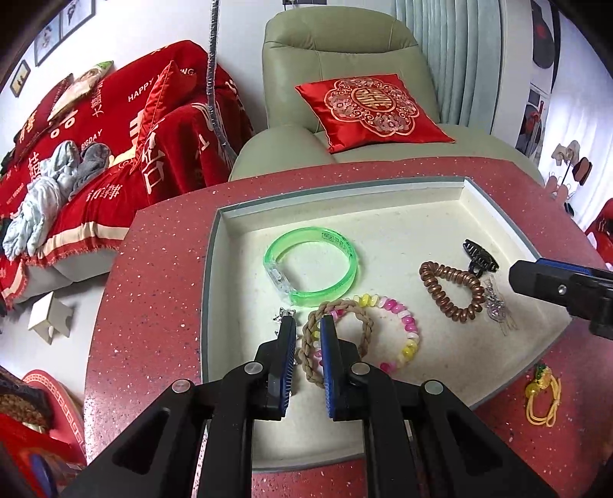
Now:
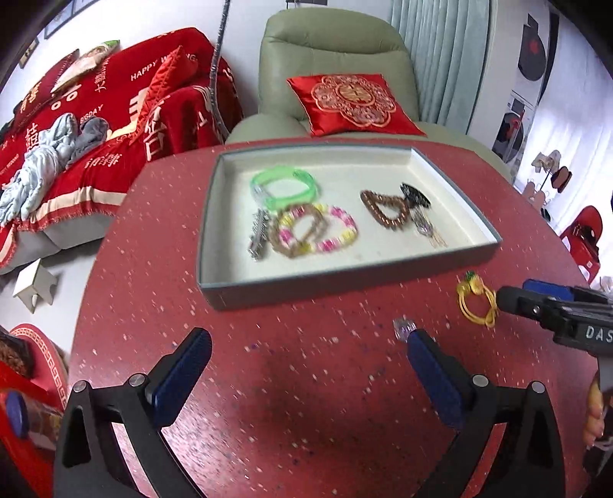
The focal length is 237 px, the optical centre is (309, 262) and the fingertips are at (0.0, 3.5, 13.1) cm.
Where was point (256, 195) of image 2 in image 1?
[275, 283]
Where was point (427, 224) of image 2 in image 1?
[498, 303]
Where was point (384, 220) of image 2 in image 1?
[452, 311]
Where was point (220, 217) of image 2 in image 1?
[225, 317]
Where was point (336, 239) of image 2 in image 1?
[395, 360]
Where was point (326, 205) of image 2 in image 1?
[377, 297]
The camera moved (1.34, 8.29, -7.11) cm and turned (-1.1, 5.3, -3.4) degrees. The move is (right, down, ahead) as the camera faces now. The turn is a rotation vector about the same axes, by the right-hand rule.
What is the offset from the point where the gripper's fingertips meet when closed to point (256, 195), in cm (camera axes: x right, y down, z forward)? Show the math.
In image 1: (275, 283)
Lens distortion: small
Corrected for the turn = (275, 283) rotated by (1.1, -5.3, 3.4) degrees = (251, 276)
Parallax in y = 276 − 195 = 81 px
Pixels from centre = 276 − 262 = 14 px
Depth = (focal length × move down − pixels from centre × move ahead) ÷ parallax = (237 × 8.29 − 14 × (-7.11)) ÷ 81 = (1964.73 − (-99.54)) ÷ 81 = 2064.27 ÷ 81 = 25.5 cm
Right of the camera ≈ -5.9 cm
Down from the camera ≈ -7.4 cm
Offset = (right, down, depth) − fingertips = (-5.9, -7.4, 25.5) − (0.0, 3.5, 13.1) = (-5.9, -10.9, 12.4) cm
If I closed now, would that point be between the fingertips? no
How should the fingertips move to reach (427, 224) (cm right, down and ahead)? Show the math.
In image 1: (498, 303)
Lens distortion: too large to triangulate
Depth by eye ≈ 24.0 cm
Right of the camera ≈ 13.3 cm
Down from the camera ≈ -4.2 cm
Offset = (right, down, depth) − fingertips = (13.3, -4.2, 24.0) − (0.0, 3.5, 13.1) = (13.3, -7.7, 10.9) cm
If I closed now, would that point be between the fingertips? no
